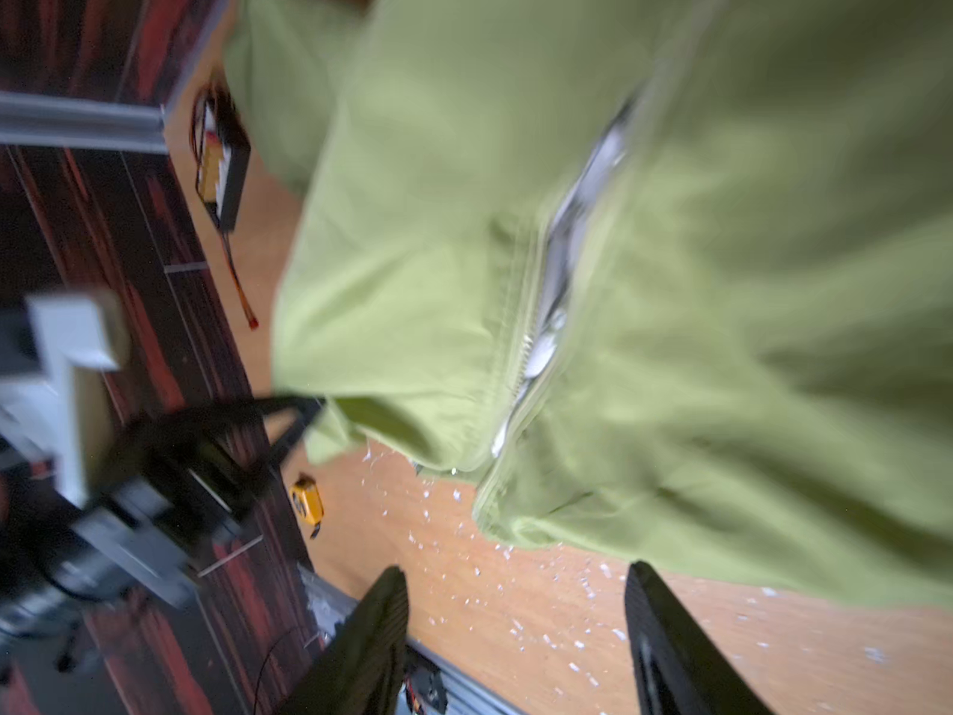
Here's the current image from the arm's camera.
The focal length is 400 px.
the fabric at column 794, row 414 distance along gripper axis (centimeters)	5.4
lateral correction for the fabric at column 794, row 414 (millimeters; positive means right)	100
